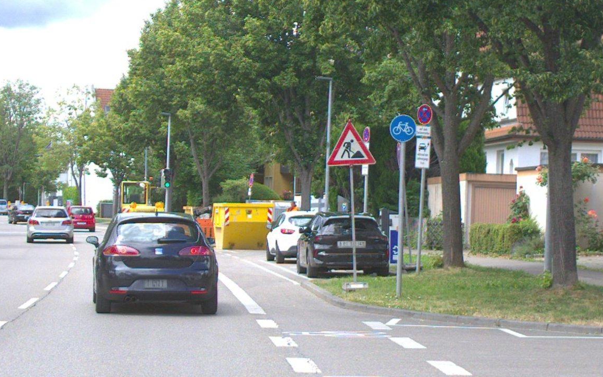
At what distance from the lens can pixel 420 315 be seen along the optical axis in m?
25.5

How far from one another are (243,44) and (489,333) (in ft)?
137

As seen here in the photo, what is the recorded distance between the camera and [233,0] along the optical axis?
66890mm

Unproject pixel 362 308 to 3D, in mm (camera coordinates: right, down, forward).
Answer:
(929, 1808, 27356)

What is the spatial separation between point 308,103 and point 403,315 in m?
40.1

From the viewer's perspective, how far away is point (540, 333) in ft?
74.5

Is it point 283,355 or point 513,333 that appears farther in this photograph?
point 513,333

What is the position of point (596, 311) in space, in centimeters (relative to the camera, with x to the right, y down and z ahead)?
(410, 169, 2509)

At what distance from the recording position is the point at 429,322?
80.8ft

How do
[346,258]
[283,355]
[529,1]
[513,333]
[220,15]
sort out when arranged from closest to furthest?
[283,355]
[513,333]
[529,1]
[346,258]
[220,15]

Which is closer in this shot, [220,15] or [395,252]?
[395,252]

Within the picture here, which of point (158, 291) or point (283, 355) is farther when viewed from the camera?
point (158, 291)

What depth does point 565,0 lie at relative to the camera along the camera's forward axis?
26.3m

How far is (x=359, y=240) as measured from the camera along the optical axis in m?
38.4

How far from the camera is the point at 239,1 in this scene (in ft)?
217

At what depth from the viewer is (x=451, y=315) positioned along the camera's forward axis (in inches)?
983

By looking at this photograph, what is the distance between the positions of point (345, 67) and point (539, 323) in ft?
129

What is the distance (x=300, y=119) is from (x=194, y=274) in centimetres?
4343

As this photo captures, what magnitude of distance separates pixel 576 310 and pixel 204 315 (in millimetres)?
5205

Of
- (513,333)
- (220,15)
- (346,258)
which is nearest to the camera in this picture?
(513,333)

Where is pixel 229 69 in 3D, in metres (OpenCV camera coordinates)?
(-2.55, -4.16, 63.20)

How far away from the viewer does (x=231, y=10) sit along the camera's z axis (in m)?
63.4

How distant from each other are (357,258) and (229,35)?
25.7 m
